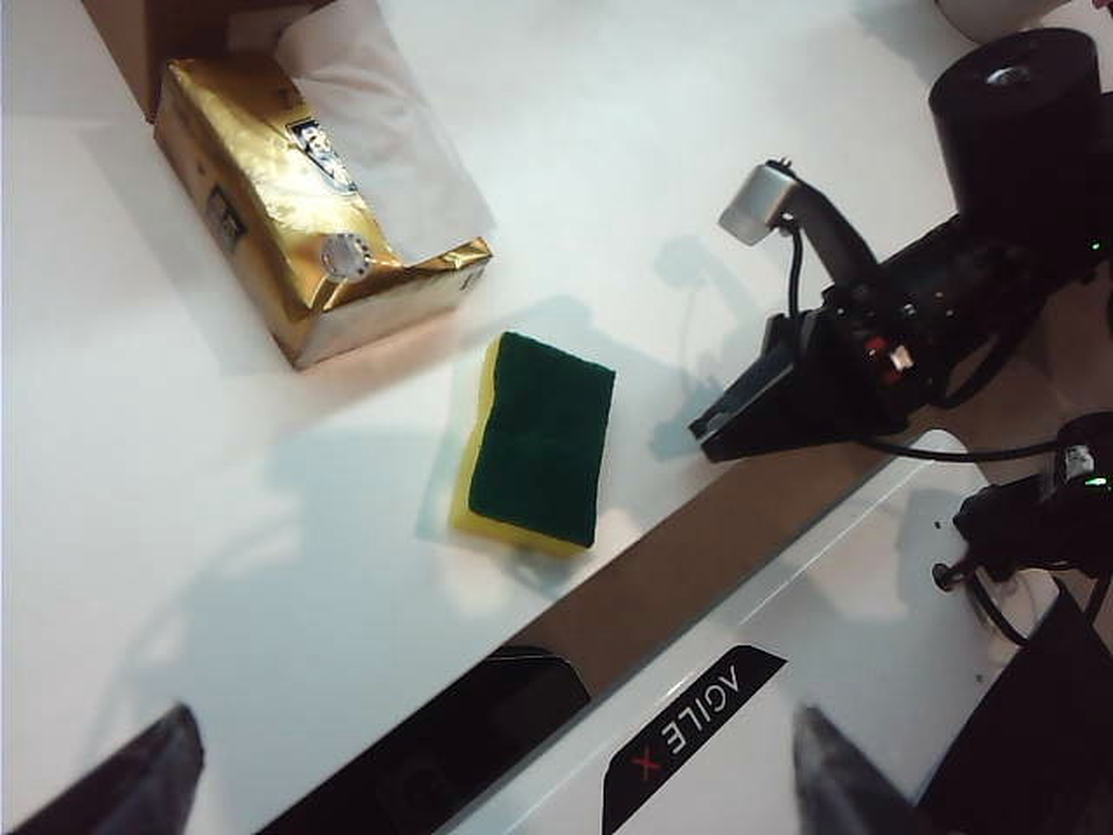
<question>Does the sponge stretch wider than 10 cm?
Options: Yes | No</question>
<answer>No</answer>
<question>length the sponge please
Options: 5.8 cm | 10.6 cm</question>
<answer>10.6 cm</answer>
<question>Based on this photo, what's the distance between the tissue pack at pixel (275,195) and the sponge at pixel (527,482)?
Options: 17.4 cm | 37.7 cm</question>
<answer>17.4 cm</answer>
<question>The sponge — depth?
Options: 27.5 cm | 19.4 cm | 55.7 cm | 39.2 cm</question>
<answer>39.2 cm</answer>
